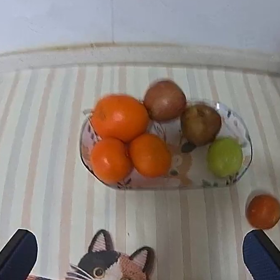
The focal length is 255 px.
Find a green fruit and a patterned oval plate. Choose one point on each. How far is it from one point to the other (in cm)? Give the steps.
Green fruit: pixel (225, 156), depth ≈ 35.4 cm
Patterned oval plate: pixel (244, 132), depth ≈ 40.8 cm
Gap in the image plane ≈ 6.8 cm
Depth gap = 40.8 - 35.4 = 5.4 cm
Total distance = √(gap in the image plane² + depth gap²) = √(6.8² + 5.4²) = 8.7 cm
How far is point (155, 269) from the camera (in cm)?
33.4
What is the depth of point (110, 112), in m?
0.351
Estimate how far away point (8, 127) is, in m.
0.423
